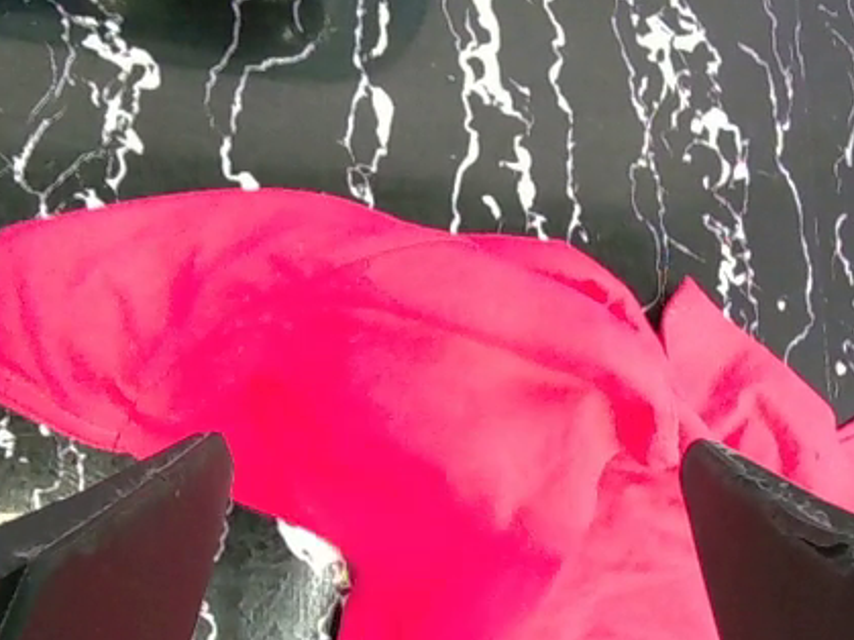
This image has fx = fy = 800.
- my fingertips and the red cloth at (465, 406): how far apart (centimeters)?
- ~13.9 cm
